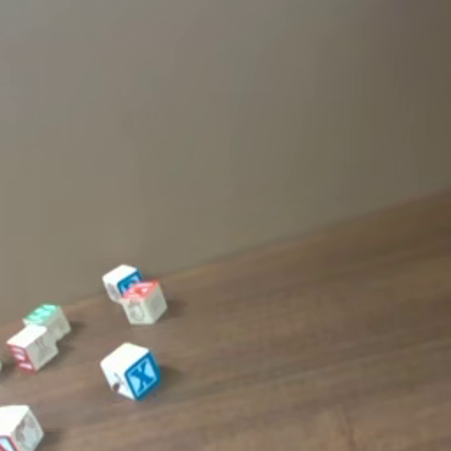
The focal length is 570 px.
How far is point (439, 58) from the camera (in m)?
0.57
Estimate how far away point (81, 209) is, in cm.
61.4
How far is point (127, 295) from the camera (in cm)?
55.7
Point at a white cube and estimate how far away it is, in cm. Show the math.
Pixel: (132, 369)
Edges: (116, 351), (148, 391)
Span in pixels = √((148 − 116)² + (391 − 351)²) = 51 px
Physical span ≈ 4.1 cm
Distance = focal length × physical span ÷ span in pixels = 570 × 4.1 ÷ 51 = 45.8 cm
